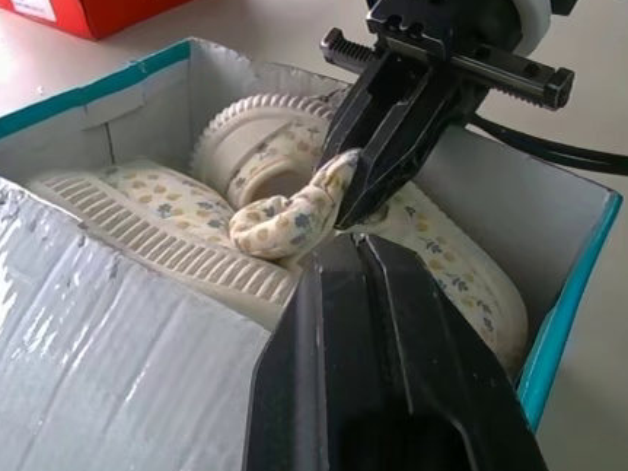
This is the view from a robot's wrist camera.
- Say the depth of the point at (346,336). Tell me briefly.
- The camera depth at the point at (346,336) is 0.065m.
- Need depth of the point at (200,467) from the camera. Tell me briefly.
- The depth of the point at (200,467) is 0.140m.
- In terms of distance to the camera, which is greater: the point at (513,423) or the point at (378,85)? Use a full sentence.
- Of the two, the point at (513,423) and the point at (378,85), the farther is the point at (378,85).
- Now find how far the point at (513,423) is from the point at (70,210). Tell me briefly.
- The point at (70,210) and the point at (513,423) are 0.178m apart.
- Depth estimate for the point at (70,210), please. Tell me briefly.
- From the lens, the point at (70,210) is about 0.202m away.
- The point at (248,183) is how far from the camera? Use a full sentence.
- The distance between the lens and the point at (248,183) is 0.234m.
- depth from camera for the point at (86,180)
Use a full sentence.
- The distance from the camera to the point at (86,180) is 0.218m.
